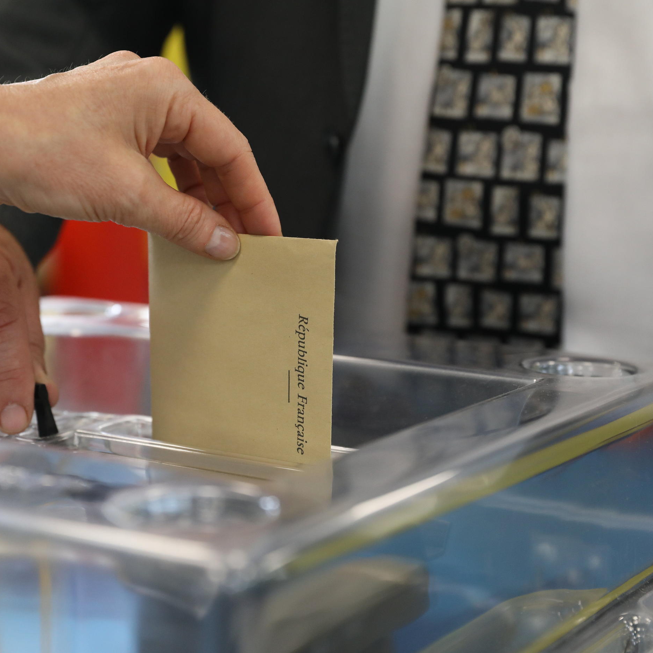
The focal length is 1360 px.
- Relative to the camera, is the beige ballot envelope nearer than the spot at (97, 528)?
- no
- Find the depth of the spot at (29, 95).
- 62.4cm
- I'd like to know which is nearer the camera: the spot at (276, 549) or the spot at (287, 421).
- the spot at (276, 549)
- Please determine how far apart the beige ballot envelope @ (244, 347) and the spot at (97, 528) are.
- 18.6cm
